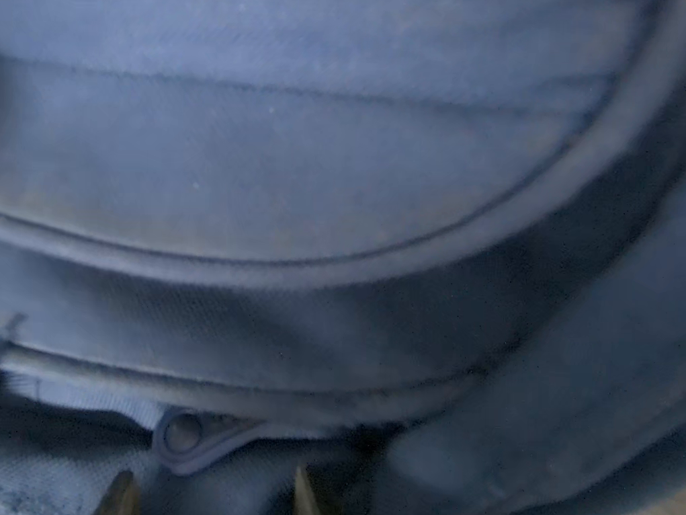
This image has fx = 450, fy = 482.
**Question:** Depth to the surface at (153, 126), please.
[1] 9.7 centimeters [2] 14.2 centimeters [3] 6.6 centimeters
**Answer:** [3]

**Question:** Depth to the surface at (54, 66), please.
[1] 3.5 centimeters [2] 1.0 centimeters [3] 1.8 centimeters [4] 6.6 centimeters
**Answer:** [4]

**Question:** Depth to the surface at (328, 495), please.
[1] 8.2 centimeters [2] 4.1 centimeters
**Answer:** [1]

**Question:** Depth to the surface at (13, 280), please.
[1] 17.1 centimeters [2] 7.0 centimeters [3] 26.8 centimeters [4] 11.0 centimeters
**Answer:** [2]

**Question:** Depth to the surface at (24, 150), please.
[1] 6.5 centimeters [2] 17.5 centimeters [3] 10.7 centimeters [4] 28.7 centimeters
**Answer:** [1]

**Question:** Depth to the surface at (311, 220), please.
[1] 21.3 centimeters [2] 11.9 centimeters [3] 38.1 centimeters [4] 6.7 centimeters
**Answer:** [4]

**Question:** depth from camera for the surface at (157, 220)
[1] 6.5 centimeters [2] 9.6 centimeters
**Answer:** [1]

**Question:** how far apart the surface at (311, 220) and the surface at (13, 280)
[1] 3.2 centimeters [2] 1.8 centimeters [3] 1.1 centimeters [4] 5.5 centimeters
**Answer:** [4]

